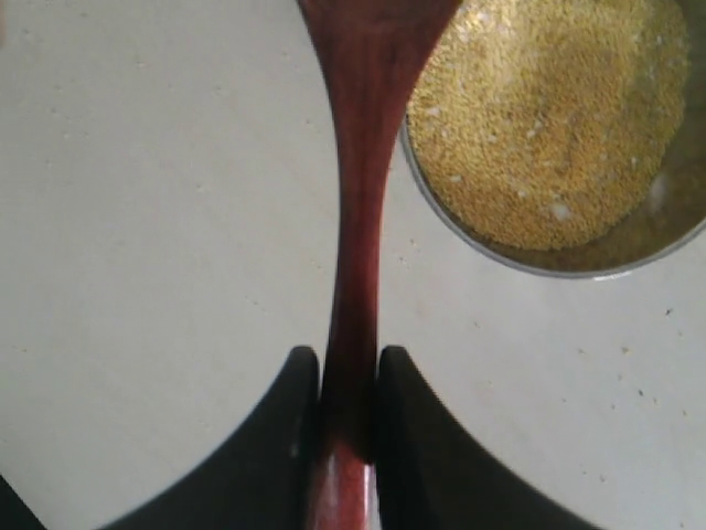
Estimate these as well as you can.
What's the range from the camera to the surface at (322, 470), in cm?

Roughly 10.3 cm.

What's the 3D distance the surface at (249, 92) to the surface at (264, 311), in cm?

My estimate is 11.3 cm.

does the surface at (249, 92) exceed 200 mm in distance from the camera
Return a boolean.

true

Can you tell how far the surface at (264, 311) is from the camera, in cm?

The surface at (264, 311) sits about 29.0 cm away.

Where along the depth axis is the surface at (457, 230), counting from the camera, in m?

I'd estimate 0.216 m.

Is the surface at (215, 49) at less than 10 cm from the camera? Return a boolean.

false

